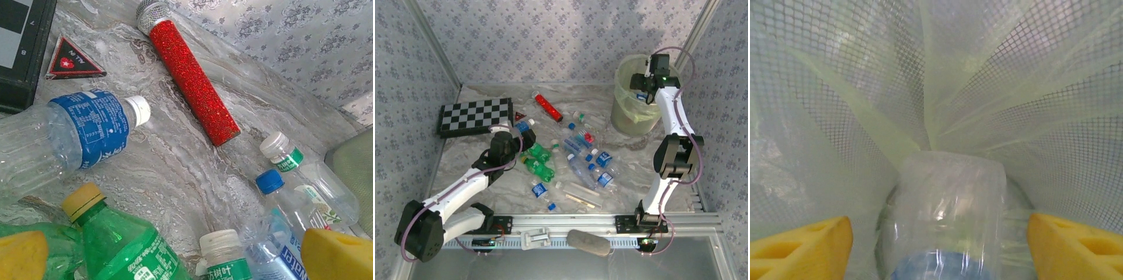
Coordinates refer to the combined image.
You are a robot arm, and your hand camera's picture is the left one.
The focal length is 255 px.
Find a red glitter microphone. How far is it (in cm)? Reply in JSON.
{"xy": [188, 71], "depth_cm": 33.8}
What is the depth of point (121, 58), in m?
0.33
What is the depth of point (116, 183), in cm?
25.4
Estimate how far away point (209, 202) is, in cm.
30.4
